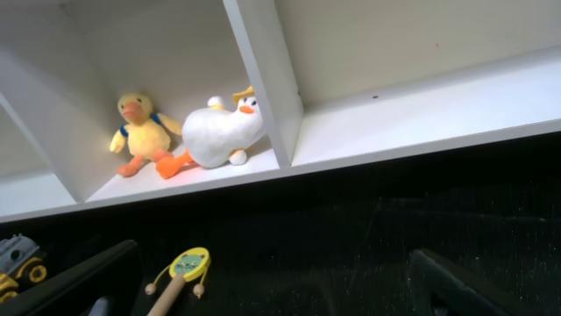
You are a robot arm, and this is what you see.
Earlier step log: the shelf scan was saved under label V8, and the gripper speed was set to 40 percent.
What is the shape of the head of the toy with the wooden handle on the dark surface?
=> The head of the toy is round.
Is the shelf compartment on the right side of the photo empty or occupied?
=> The visible part of the right-hand compartment is empty.
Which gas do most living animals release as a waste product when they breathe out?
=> Animals release carbon dioxide as a waste product when they breathe out.
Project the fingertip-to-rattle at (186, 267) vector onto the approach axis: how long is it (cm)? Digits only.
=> 16.4
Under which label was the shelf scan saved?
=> The shelf scan was saved under label V8.
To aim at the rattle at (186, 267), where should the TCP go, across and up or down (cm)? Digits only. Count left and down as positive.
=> 11.4, 19.9
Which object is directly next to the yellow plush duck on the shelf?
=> The white plush duck
